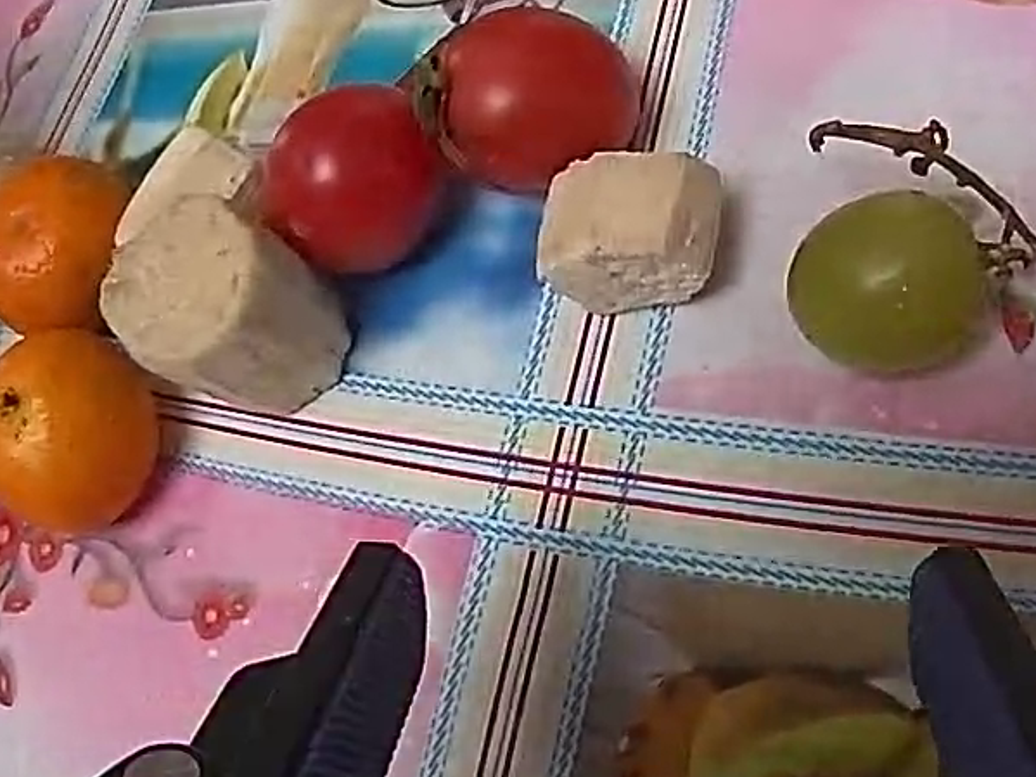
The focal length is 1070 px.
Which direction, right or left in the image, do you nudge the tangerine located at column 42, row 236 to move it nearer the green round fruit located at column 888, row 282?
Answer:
Right.
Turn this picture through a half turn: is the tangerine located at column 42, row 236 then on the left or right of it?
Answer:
Right.
